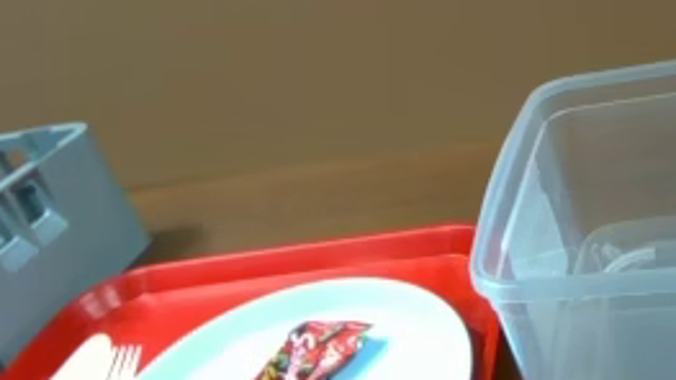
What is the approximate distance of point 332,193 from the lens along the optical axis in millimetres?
637

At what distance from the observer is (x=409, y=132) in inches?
25.83

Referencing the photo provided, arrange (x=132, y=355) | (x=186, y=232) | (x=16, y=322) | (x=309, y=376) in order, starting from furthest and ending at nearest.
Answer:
1. (x=186, y=232)
2. (x=16, y=322)
3. (x=132, y=355)
4. (x=309, y=376)

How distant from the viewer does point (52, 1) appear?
70.9 centimetres

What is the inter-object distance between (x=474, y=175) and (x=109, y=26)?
325 millimetres

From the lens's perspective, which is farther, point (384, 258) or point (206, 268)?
point (206, 268)

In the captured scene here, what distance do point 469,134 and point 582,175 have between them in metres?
0.222

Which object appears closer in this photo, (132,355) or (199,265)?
(132,355)

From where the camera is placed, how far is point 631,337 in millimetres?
265

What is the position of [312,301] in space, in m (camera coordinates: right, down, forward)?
(-0.012, 0.062, 0.476)

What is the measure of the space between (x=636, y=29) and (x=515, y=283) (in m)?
0.348

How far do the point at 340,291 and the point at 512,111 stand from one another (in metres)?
0.226

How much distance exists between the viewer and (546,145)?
1.291 ft

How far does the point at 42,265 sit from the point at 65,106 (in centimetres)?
23.1

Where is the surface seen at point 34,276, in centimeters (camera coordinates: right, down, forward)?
(-18.4, 5.3, 56.0)

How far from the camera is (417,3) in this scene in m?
0.600

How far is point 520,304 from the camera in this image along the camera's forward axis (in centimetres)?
27.5

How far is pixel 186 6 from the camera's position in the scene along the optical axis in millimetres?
669

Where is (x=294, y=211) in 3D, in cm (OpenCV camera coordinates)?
(-2.9, 1.6, 63.1)

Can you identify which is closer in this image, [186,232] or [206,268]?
[206,268]

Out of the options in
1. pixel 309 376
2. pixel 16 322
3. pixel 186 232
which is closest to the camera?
pixel 309 376

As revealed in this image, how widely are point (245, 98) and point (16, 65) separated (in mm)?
208

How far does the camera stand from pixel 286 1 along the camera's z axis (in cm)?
63.6
